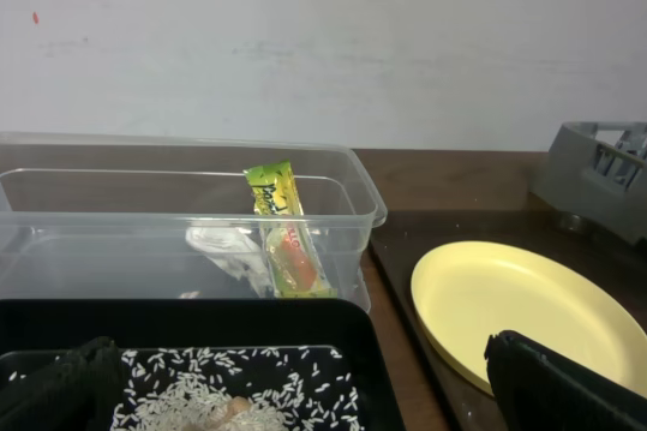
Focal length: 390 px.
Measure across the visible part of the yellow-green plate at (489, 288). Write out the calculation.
True size ≈ 17.4 cm
Edges: (419, 315), (635, 322)
Size in the image = sqrt((635 - 419)^2 + (322 - 315)^2) = 216 px
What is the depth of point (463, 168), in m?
0.61
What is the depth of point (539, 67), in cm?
61.7
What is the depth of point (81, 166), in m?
0.35
